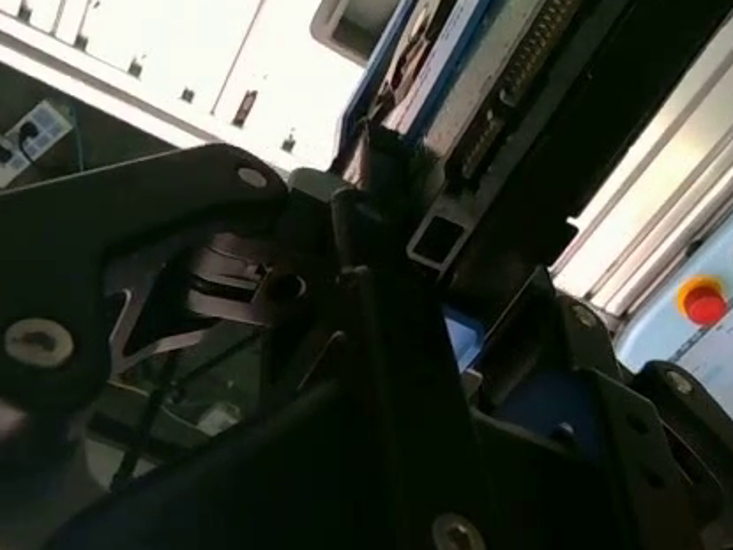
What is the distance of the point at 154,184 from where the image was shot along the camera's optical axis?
3.85 inches

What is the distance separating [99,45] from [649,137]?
0.401 m

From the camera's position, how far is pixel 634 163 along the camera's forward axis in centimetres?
51.8

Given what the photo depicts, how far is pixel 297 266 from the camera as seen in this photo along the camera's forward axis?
11.2 cm

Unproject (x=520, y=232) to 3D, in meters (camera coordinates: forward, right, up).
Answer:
(0.112, 0.025, 0.007)

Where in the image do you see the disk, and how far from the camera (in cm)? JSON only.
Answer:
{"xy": [537, 18], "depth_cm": 9.9}

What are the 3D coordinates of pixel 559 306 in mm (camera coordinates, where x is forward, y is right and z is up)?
(121, 34, -5)

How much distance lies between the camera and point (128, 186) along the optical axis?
3.75 inches

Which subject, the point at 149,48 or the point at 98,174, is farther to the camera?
the point at 149,48

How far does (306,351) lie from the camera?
0.102 metres

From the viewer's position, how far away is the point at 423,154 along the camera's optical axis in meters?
0.132

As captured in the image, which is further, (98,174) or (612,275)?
(612,275)

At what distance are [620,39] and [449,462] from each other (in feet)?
0.202

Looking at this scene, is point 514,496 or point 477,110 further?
point 477,110

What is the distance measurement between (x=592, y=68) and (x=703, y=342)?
538mm

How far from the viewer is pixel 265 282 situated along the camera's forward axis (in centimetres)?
11.0

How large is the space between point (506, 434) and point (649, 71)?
0.054 metres

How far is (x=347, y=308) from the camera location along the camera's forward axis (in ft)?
0.309
